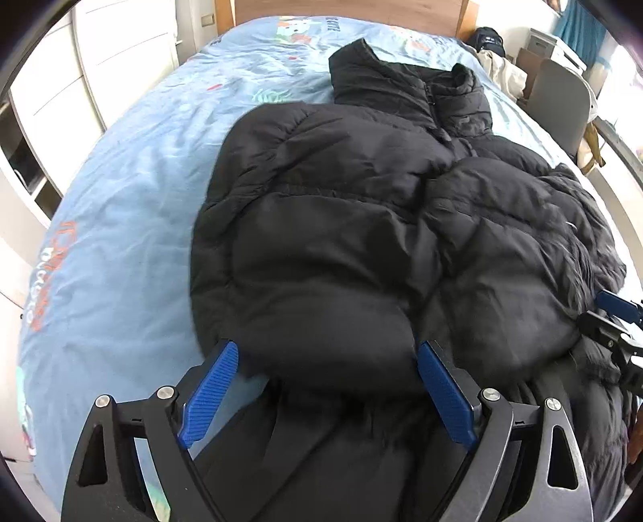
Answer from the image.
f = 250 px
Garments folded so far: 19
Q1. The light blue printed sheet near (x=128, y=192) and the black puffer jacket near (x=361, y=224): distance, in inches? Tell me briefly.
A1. Straight line: 13.0 inches.

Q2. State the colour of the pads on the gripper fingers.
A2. The pads on the gripper fingers are blue.

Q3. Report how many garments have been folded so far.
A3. 19 garments

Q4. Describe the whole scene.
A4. A black puffer jacket lies on a bed covered with a light blue printed sheet, in what looks like a bedroom. Dark gripper jaws with blue pads reach in from the lower edge and the right side. A wooden headboard, a grey chair and white cabinet doors are visible around the bed.

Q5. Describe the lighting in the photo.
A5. Bright, daylight-like indoor lighting

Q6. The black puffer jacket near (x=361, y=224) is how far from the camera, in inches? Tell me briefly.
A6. The depth is 5.2 inches.

